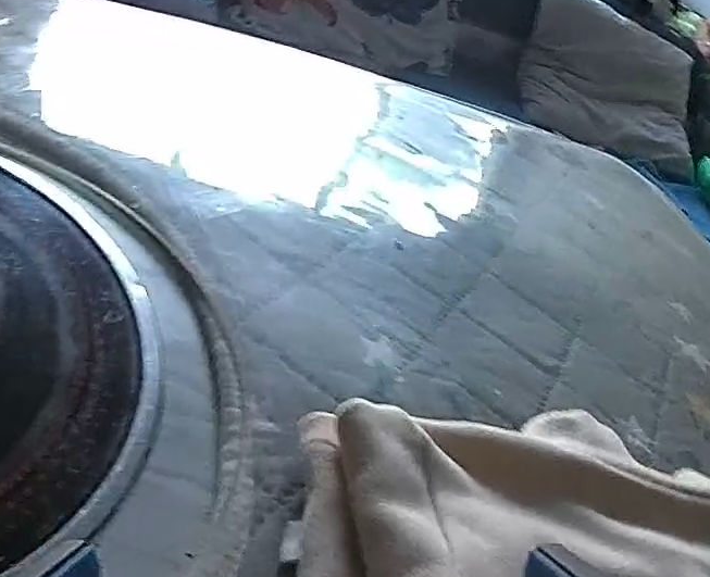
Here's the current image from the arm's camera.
The estimated depth of the surface at (198, 338) from the camera is 28.0 cm.
The camera's distance to the surface at (562, 247) comes out to 48.6 cm.
The camera sees the surface at (636, 205) at a depth of 63.0 cm.
The surface at (612, 214) appears at a camera distance of 58.6 cm.
